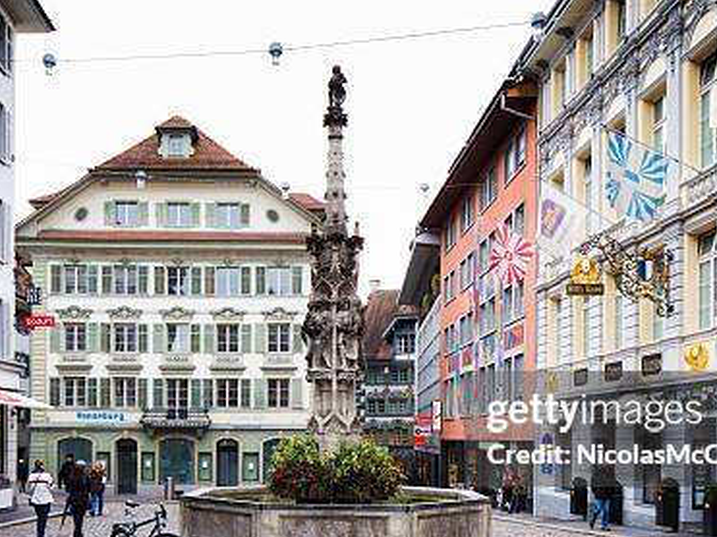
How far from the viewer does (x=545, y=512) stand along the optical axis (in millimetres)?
37910

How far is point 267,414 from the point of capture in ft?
209

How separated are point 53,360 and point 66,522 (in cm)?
3287

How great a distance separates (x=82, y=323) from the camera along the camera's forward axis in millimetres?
63880

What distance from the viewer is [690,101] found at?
27.2m

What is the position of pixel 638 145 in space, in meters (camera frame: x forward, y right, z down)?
(25.44, 5.58, -2.44)

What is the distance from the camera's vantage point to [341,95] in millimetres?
21964

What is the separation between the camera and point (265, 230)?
63.7 metres

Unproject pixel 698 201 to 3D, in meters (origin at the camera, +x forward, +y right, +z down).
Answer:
(26.25, 7.00, -1.37)

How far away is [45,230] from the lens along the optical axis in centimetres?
6405

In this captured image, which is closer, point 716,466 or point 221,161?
point 716,466

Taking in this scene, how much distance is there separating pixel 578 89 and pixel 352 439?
18365 mm

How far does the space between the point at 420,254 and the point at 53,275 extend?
19829mm

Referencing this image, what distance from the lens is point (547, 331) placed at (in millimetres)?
38440

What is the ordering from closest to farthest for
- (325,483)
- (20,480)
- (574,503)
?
1. (325,483)
2. (574,503)
3. (20,480)

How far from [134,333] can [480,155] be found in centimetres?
2279

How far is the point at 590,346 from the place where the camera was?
112ft

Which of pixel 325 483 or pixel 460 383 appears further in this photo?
pixel 460 383

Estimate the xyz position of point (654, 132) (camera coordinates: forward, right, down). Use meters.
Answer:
(30.02, 6.95, -3.20)

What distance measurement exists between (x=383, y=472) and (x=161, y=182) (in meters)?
47.1

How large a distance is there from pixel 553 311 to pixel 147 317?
3043 centimetres

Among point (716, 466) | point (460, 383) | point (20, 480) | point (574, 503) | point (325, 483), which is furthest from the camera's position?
point (20, 480)

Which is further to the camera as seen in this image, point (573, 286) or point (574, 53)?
point (574, 53)
